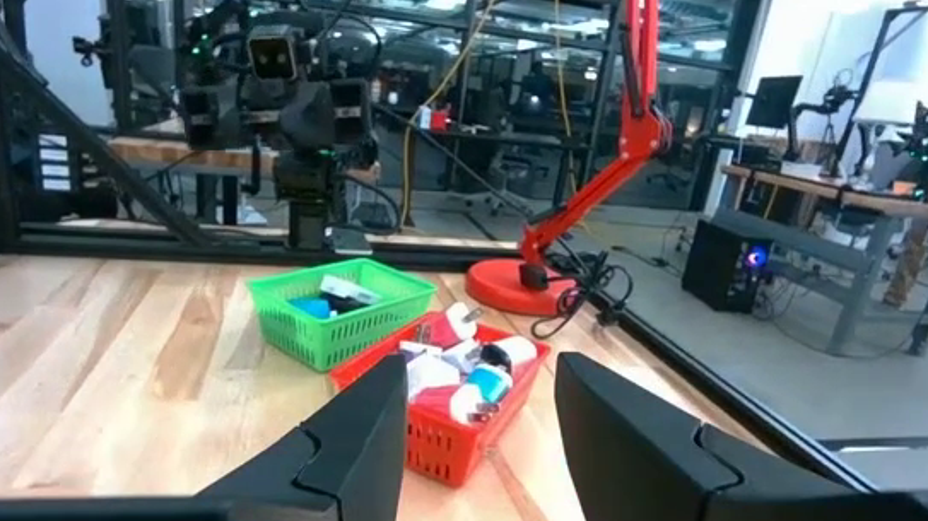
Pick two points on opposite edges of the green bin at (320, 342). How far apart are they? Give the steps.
Physical span ≈ 16.4 cm
Edge pixels: (261, 331), (433, 294)
Span in pixels = √((433 - 261)² + (331 - 294)²) = 176 px
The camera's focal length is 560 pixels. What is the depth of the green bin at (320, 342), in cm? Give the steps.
Depth = focal length × physical span / span in pixels = 560 × 16.4 / 176 = 52.2 cm
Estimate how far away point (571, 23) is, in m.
4.412
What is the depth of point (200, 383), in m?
0.447
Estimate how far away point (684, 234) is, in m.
4.789
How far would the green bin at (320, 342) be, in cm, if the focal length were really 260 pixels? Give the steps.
Depth = focal length × physical span / span in pixels = 260 × 16.4 / 176 = 24.2 cm
